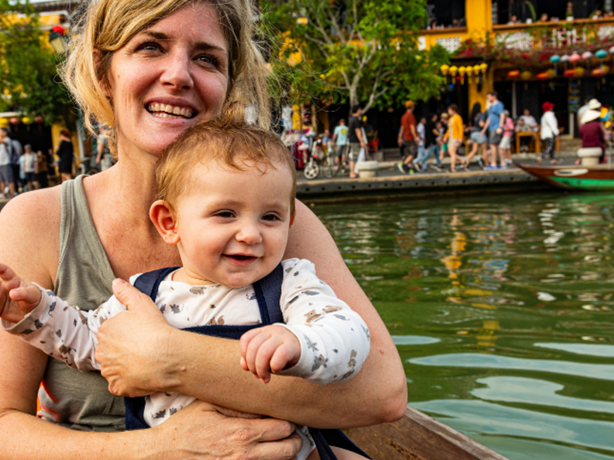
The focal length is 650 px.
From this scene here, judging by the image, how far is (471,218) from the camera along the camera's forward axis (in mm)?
11391

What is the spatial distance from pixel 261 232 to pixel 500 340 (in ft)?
11.8

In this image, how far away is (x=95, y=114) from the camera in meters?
1.93

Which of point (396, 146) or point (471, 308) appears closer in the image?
point (471, 308)

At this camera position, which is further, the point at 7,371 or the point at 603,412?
the point at 603,412

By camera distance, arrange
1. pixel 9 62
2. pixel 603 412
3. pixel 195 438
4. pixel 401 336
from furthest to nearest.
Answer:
pixel 9 62 → pixel 401 336 → pixel 603 412 → pixel 195 438

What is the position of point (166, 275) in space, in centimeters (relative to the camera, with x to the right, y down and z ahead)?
(-37, 12, 166)

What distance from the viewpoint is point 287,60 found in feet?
8.58

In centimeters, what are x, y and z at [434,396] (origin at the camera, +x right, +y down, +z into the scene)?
(72, 95, 376)

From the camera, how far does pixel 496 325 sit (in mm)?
5010

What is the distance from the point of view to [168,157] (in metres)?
1.62

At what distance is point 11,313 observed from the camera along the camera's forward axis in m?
1.39

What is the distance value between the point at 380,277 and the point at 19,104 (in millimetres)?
21921

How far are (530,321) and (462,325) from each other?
51cm

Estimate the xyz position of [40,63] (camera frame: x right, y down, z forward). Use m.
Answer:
(-9.20, -5.75, 21.82)

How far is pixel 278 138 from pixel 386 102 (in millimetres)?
21291

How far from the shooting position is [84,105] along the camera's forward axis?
6.47ft

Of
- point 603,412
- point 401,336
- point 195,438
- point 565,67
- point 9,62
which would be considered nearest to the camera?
point 195,438

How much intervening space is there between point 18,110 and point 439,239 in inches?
845

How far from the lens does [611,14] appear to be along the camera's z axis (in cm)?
2540

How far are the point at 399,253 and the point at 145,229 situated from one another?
6.77m

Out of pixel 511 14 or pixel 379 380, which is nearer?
pixel 379 380

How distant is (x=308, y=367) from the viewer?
1.20 meters
